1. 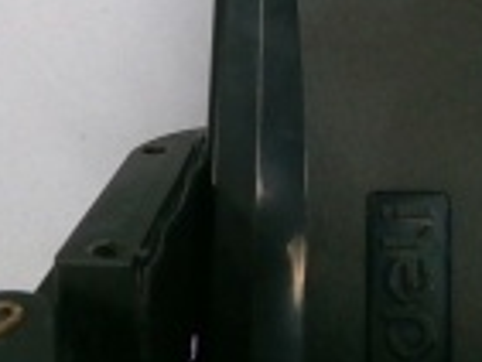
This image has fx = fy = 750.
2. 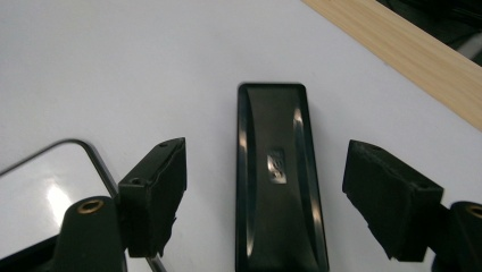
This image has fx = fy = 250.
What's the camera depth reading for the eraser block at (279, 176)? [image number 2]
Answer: About 144 millimeters.
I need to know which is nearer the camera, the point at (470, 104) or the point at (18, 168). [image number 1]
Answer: The point at (470, 104), by the look of it.
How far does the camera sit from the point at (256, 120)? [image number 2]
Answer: Somewhere near 159 millimeters.
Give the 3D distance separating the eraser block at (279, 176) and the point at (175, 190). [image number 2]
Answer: About 74 millimeters apart.
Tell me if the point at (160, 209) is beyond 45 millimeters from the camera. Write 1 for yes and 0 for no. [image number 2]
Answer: 1
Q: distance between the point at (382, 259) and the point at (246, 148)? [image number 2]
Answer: Close to 107 millimeters.
